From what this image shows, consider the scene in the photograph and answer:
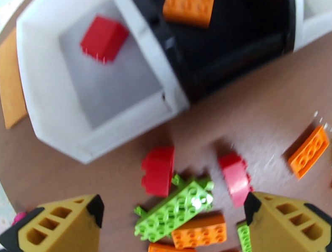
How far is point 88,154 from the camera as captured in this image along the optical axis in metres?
0.16

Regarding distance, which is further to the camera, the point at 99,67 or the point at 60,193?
the point at 60,193

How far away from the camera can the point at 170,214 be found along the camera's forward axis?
0.575 ft

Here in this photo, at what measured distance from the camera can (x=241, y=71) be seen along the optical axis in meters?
0.13

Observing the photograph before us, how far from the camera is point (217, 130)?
0.571 ft

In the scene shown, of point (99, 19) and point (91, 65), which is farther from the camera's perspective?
point (91, 65)

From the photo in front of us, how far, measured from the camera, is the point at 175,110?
5.64 inches

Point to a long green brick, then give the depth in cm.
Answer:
(174,210), 16.9 cm

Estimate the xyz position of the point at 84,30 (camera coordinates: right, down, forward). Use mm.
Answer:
(-102, -116, 173)

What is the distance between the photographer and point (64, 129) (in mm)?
144

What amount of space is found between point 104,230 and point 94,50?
237 mm

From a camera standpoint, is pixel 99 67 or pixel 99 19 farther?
pixel 99 67

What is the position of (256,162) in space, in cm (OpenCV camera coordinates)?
(9.9, 4.1, 17.3)

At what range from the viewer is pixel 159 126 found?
18.1cm

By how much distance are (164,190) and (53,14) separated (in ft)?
0.73

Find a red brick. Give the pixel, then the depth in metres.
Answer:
(159, 171), 0.138 metres

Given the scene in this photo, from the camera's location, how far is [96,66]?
0.18 m

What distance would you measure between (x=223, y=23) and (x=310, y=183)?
23.7 cm

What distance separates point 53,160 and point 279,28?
0.31m
